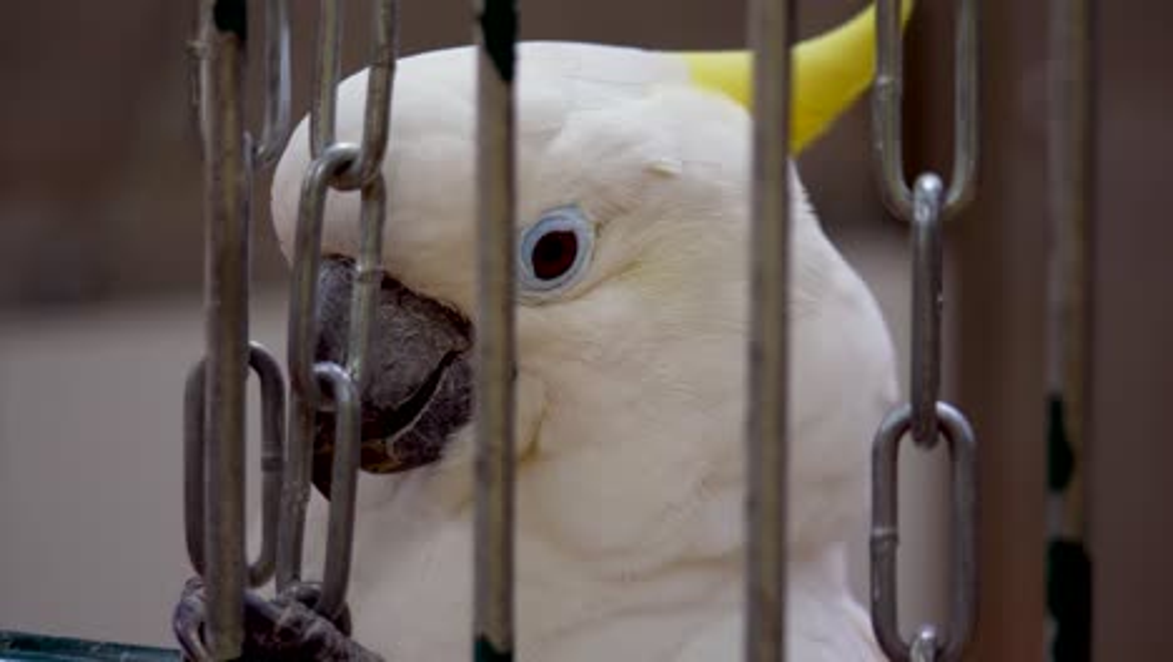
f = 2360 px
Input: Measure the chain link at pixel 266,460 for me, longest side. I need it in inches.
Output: 1.5 inches end to end.
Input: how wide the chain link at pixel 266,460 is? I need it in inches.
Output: I'd say 0.6 inches.
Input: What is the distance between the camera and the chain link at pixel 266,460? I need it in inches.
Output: Close to 15.5 inches.
